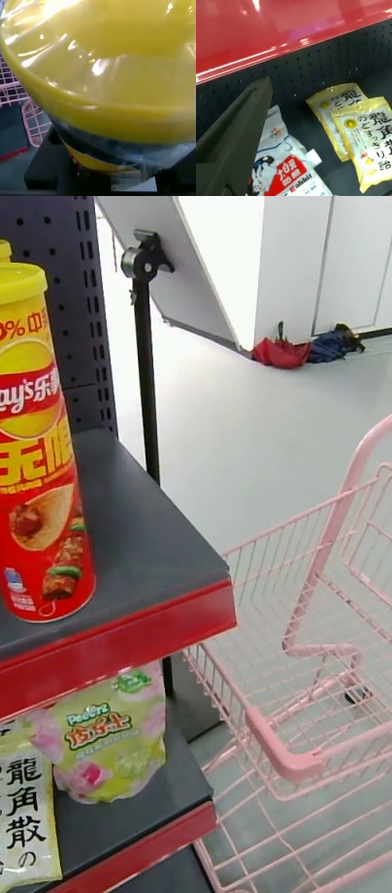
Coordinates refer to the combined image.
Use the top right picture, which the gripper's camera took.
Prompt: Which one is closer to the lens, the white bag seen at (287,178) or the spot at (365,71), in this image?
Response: The white bag seen at (287,178).

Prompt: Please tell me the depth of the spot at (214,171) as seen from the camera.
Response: 84 mm.

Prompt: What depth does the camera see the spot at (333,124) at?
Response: 545 mm.

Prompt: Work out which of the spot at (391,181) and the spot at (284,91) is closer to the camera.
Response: The spot at (391,181).

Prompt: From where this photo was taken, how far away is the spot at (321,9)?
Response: 137 mm.

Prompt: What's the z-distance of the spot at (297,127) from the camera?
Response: 580 mm.

